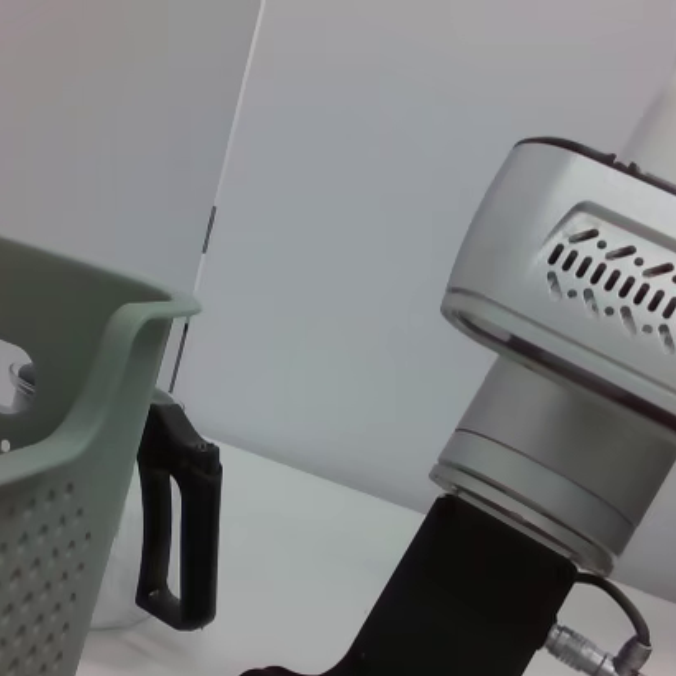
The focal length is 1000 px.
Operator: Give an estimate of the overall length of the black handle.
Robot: 10.8 cm
